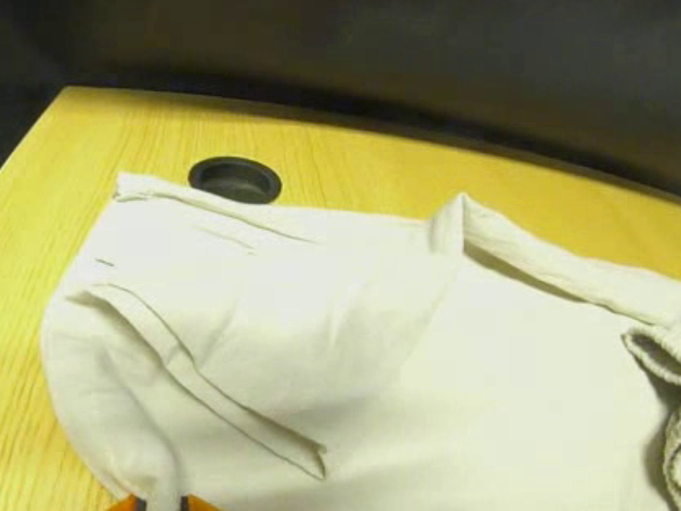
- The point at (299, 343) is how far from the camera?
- 19.7 cm.
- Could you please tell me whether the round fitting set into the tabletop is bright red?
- No, it's black.
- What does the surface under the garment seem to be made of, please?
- It seems to be made of wood or a wood-look laminate.
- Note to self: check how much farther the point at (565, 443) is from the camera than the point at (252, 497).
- 5.3 cm.
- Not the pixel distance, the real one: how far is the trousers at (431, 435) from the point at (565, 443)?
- 6.8 cm.
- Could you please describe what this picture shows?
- A pale cream garment with folds and a loose strip of fabric lies on a light yellowish surface with a round recessed fitting, against a dark background.
